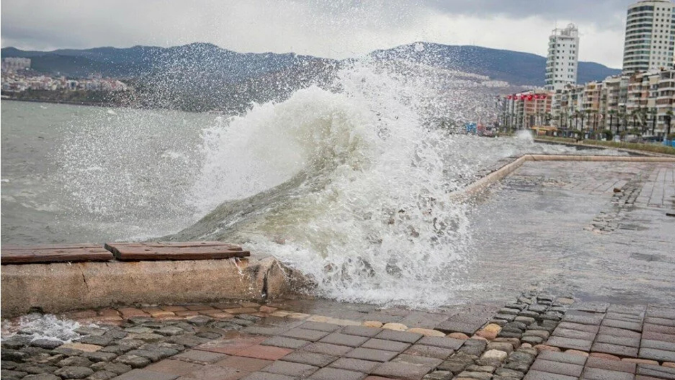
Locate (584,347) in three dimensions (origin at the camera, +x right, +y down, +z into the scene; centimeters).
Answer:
(141, 90, 441)

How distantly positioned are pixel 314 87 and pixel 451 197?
2807 mm

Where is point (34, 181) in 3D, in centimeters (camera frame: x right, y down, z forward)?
(-994, -29, 2534)

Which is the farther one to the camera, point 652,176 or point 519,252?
point 652,176

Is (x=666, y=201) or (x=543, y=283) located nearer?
(x=543, y=283)

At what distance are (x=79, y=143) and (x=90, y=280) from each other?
4890 centimetres

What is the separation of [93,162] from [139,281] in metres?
28.5

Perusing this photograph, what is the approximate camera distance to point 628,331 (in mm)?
4816

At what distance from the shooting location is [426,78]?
14391 mm

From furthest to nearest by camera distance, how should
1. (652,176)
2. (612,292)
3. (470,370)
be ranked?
(652,176) → (612,292) → (470,370)

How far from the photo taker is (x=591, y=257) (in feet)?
26.0

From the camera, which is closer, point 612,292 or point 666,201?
point 612,292

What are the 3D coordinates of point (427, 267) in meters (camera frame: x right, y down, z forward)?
(0.81, 0.69, 6.92)

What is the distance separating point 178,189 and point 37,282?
17.0 meters

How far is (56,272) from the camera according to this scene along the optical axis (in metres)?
4.76

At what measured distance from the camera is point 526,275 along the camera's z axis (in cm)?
675

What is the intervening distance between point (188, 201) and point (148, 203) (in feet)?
4.18

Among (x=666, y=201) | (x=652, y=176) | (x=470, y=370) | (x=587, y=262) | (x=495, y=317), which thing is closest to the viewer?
(x=470, y=370)

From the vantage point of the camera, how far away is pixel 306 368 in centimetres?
384

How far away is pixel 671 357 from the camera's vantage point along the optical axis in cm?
425

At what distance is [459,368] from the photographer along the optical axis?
3932 millimetres

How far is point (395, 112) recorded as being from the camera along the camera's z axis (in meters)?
10.4

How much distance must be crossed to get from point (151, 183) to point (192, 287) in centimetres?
1772
